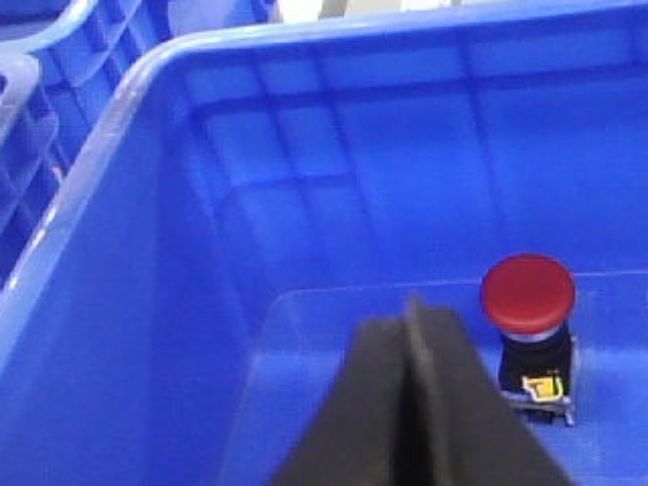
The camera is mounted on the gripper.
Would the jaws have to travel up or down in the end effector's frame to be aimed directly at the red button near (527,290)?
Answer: down
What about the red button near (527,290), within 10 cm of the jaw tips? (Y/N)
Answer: N
